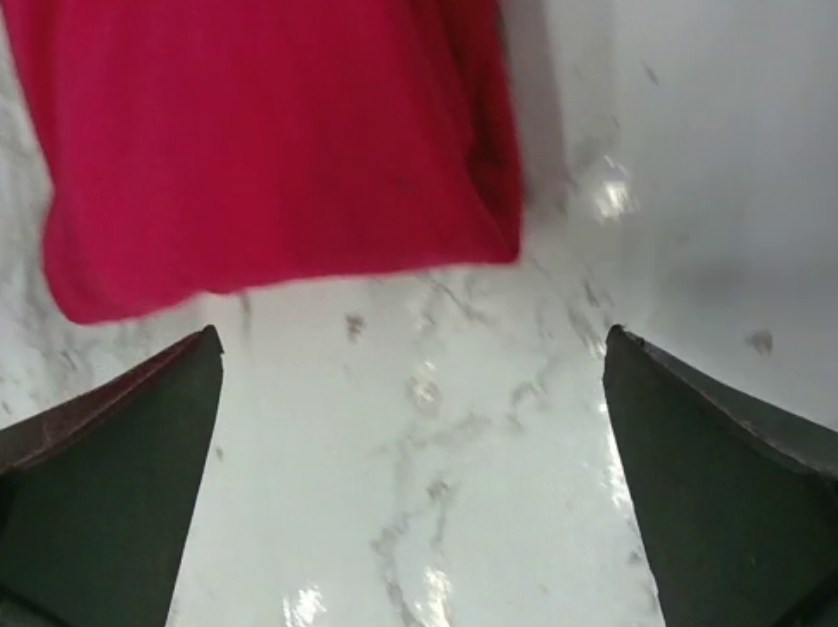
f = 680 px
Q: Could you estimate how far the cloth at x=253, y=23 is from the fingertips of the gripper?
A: About 86 millimetres straight-line.
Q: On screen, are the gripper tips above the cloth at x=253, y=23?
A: No.
